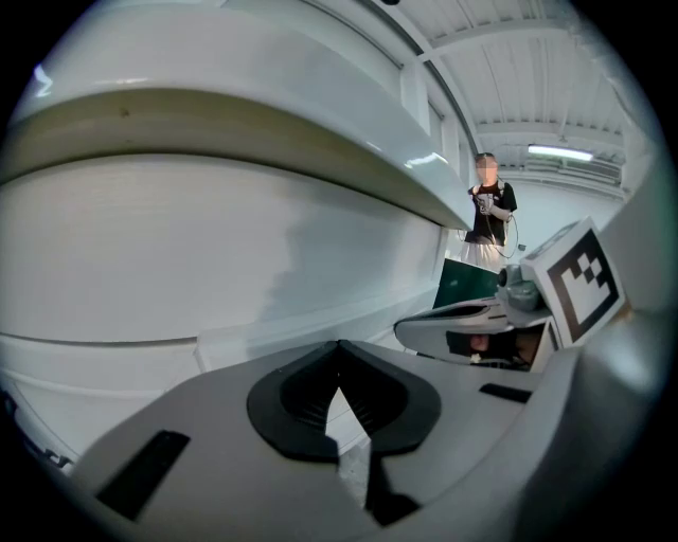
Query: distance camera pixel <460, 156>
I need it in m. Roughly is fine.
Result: around 2.03 m
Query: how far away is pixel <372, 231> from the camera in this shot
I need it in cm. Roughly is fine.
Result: around 13 cm
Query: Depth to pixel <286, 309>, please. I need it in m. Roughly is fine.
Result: around 0.10 m
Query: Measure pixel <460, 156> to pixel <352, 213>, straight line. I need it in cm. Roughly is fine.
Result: around 344 cm
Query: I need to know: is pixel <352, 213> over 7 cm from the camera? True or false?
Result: true
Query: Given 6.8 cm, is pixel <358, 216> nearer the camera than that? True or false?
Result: false
